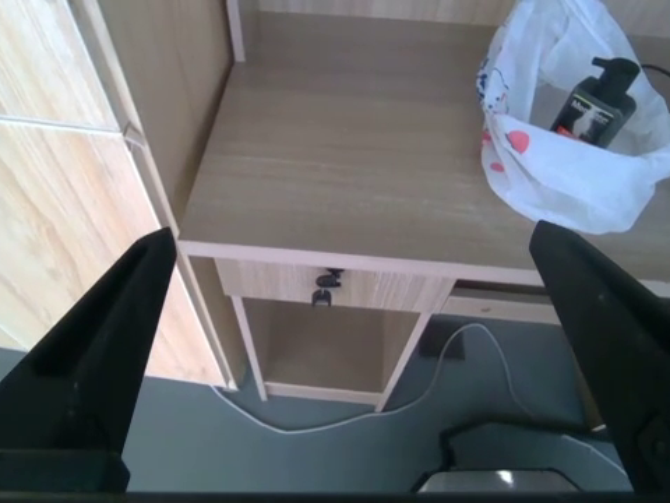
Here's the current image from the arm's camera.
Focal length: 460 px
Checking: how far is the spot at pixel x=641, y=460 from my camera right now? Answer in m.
About 0.090m
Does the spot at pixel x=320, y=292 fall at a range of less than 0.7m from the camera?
Yes
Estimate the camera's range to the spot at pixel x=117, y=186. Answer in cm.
About 47.3cm
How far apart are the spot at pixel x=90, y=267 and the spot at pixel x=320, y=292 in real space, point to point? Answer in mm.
About 331mm
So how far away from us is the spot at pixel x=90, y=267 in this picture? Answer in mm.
About 623mm
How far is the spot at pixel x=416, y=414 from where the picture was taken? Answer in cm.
About 106.7cm
